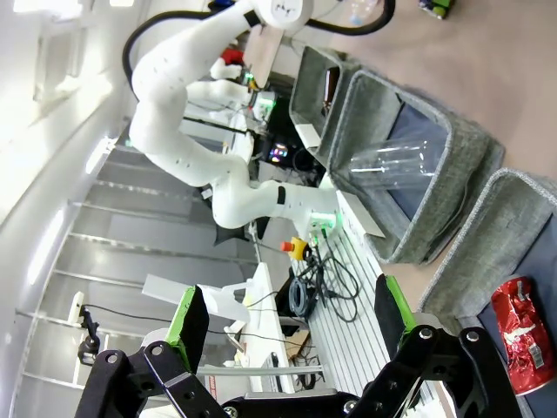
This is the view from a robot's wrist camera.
Tell me the distance between the camera and the red can at [522, 334]. Answer in m. Answer: 0.24m
Find the real distance, not the image one, between the red can at [522, 334] and point [114, 233]. Answer in m. Answer: 4.02m
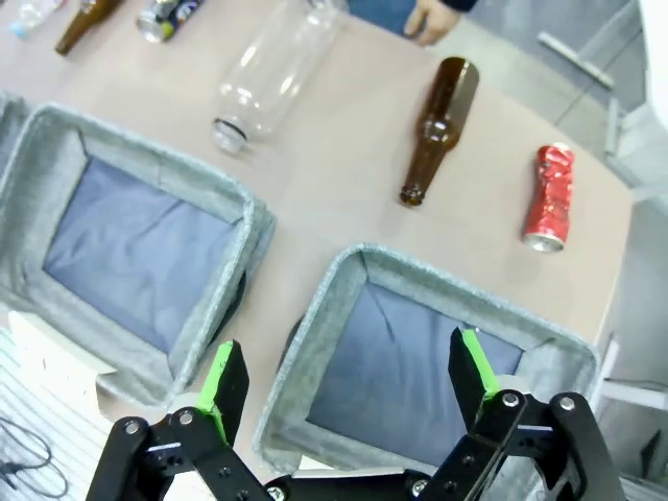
Tell me the distance between the camera and the table at [344, 157]. Answer in m. Answer: 0.42m
Find the real distance, not the image one, between the table at [344, 157] and point [394, 406]. Answer in m. Answer: 0.28m
